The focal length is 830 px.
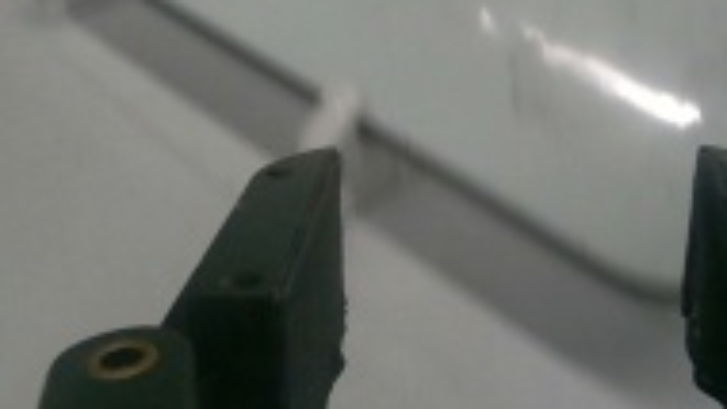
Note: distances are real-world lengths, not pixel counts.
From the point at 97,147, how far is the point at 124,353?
0.729 ft

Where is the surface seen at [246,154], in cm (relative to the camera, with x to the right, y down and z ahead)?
(-3.7, -1.6, 27.2)

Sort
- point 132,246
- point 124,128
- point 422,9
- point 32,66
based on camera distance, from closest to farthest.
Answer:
point 422,9, point 132,246, point 124,128, point 32,66

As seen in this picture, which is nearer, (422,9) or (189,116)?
(422,9)

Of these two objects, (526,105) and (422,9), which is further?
(422,9)

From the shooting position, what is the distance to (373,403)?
7.99 inches

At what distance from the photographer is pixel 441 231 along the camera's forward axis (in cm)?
23.8

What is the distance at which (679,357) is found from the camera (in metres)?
0.199

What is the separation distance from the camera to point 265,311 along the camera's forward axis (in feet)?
0.241

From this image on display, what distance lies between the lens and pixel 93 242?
25.2 centimetres

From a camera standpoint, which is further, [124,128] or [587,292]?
[124,128]

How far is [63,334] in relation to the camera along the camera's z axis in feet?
0.752

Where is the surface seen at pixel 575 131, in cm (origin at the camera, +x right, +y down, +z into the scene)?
(5.0, -1.7, 19.0)

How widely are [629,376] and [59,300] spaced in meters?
0.153

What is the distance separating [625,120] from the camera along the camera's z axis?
0.184m

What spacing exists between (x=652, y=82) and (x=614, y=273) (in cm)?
4.4

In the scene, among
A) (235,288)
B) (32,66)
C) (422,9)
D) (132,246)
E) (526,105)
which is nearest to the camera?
(235,288)

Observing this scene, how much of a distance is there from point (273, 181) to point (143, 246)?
0.531 ft

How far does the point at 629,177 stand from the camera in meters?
0.181

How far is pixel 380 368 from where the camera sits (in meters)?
0.210

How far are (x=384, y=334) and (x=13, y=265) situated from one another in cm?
11.1

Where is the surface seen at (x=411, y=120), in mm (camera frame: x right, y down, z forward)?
(13, -22, 217)

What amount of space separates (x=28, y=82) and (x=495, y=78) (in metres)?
0.189
